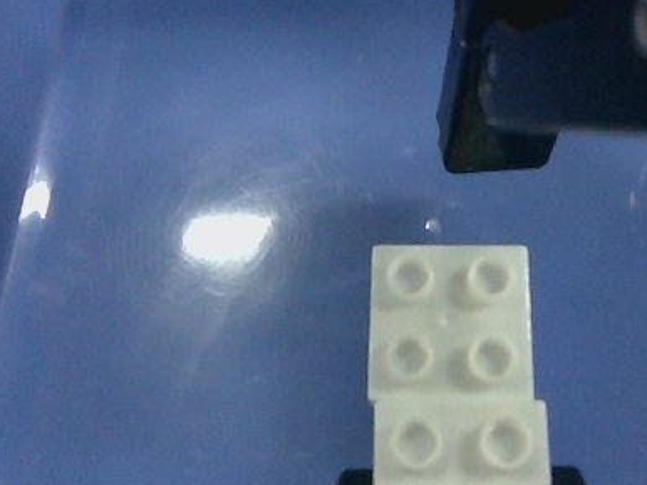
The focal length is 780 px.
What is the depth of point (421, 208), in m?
0.184
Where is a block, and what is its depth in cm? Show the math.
Pixel: (450, 307)
Endpoints: (371, 323), (528, 323)
Apparent size = 528 - 371 = 157 px
Real size: about 3.1 cm
Distance from the camera = focal length * real size / apparent size = 780 * 3.1 / 157 = 15.4 cm
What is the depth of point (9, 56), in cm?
19.4
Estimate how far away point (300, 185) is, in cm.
18.8
